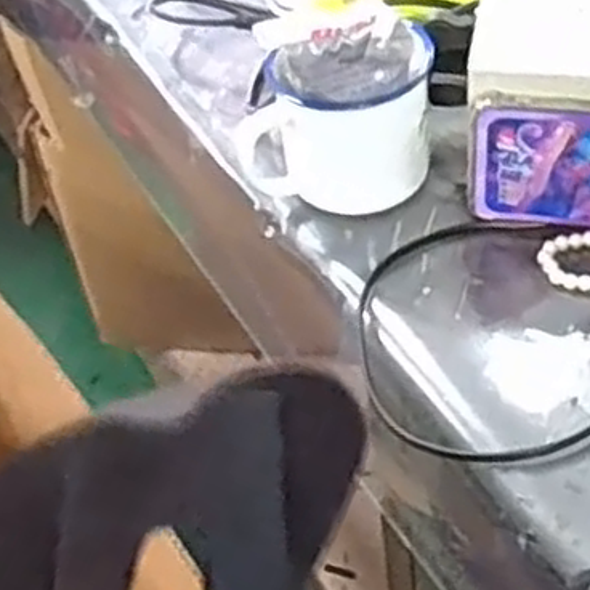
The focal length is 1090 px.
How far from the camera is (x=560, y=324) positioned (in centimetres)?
53.0

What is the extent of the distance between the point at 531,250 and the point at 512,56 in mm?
103

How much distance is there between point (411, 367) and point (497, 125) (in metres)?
0.13

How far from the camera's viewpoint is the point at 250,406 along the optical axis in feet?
0.44

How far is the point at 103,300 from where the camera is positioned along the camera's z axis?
1345 mm

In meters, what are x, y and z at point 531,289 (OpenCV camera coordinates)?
(0.121, -0.003, 0.550)

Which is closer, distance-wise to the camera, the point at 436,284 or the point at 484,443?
the point at 484,443

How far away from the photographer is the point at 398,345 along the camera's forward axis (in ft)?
1.76

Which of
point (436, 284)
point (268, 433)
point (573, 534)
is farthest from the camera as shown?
point (436, 284)

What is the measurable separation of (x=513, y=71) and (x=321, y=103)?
3.82 inches

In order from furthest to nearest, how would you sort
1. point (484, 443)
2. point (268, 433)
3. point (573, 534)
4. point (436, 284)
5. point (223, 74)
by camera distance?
point (223, 74), point (436, 284), point (484, 443), point (573, 534), point (268, 433)

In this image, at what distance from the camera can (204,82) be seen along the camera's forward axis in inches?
27.48

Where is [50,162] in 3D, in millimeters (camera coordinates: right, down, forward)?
(-265, -145, 1196)

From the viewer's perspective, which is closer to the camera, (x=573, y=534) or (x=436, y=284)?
(x=573, y=534)

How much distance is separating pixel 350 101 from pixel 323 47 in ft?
0.11

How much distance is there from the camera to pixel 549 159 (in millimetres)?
537

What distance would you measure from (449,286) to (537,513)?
0.472 ft

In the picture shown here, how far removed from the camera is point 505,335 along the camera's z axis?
536mm

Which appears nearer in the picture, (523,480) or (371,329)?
(523,480)

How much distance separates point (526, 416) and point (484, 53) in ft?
0.59

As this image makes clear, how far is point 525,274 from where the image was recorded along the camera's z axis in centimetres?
55.7

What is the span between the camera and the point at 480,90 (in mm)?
529

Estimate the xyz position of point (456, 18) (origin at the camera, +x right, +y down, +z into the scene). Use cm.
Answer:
(8.9, -15.2, 58.6)
